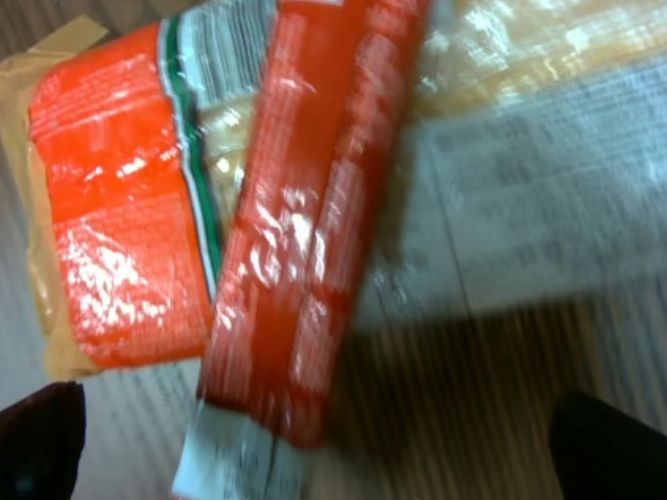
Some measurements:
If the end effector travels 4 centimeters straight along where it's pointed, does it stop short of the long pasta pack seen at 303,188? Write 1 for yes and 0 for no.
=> 0
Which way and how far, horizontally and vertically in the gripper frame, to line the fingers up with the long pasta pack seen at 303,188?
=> left: 0.3 centimeters and up: 3.8 centimeters
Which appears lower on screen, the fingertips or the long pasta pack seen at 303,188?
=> the fingertips
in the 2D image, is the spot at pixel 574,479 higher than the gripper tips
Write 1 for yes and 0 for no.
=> 0
